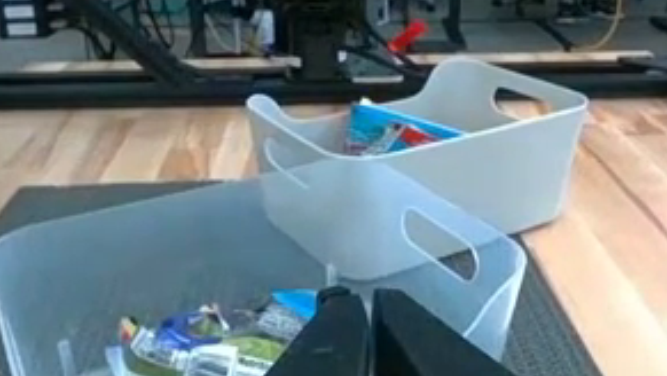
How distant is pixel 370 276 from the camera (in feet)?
1.363

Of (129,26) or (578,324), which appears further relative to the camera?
(129,26)

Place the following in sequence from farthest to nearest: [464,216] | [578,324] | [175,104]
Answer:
[175,104], [578,324], [464,216]

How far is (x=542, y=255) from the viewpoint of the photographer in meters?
0.475

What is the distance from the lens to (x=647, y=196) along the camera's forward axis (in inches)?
21.71

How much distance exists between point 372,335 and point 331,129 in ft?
1.431

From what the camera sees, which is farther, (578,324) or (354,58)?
(354,58)

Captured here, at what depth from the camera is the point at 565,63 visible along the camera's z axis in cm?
83.9

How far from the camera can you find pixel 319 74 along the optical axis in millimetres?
745

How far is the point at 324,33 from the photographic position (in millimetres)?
731

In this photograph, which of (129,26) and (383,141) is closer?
(383,141)

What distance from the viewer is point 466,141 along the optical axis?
1.350ft

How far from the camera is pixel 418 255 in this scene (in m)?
0.370

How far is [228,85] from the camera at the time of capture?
760mm

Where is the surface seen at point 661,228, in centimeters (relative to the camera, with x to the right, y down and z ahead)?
(21.8, 2.7, 50.4)

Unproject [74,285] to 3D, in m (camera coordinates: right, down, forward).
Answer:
(-0.119, 0.045, 0.341)

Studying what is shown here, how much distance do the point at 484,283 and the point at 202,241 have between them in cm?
13.7

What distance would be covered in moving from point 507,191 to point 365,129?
107 millimetres

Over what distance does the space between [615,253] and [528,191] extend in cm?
7.1

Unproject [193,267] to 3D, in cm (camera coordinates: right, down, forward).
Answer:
(-6.9, 3.9, 36.8)

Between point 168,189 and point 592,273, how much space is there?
0.309 m

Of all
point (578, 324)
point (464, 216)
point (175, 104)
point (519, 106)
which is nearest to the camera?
point (464, 216)

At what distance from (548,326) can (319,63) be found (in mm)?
413
